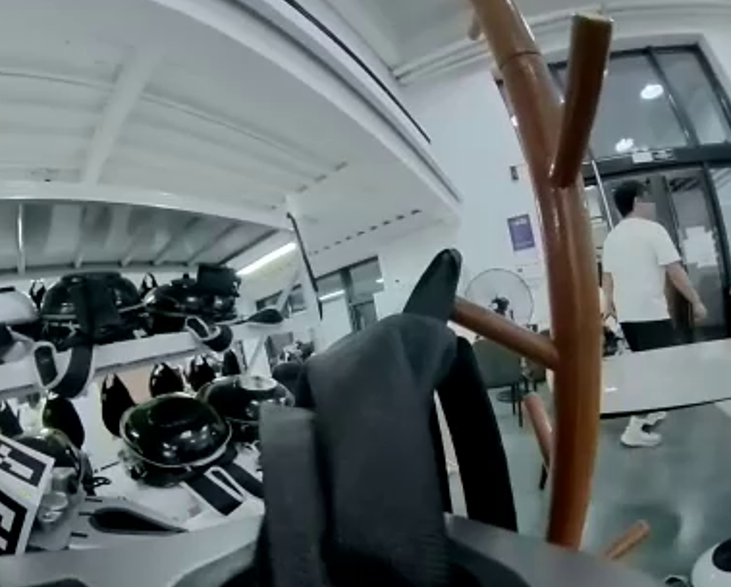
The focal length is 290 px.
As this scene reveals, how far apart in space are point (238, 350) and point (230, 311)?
28.22 inches

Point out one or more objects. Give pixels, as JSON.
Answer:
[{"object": "peg", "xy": [589, 82]}, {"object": "black strap", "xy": [324, 506]}]

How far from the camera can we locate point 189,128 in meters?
1.824

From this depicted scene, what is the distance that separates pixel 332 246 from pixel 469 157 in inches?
105.51

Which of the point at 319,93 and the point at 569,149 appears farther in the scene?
the point at 319,93

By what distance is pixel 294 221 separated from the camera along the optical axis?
131.7 cm

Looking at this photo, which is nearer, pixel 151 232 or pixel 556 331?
pixel 556 331

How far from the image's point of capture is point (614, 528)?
0.792m

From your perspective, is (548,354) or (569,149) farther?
(548,354)

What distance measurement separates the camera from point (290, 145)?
7.884 ft

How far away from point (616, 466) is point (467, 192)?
385.8cm

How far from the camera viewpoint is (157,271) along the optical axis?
1.283m

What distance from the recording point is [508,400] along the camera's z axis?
2.839 meters

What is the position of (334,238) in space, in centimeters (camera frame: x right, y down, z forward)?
(-51.3, -93.0, 495.4)

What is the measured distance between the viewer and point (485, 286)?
327.1 centimetres

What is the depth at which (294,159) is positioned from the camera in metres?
2.609

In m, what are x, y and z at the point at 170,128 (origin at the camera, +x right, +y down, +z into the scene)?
(-1.309, -1.195, 1.743)

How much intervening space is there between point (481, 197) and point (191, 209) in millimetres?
4039
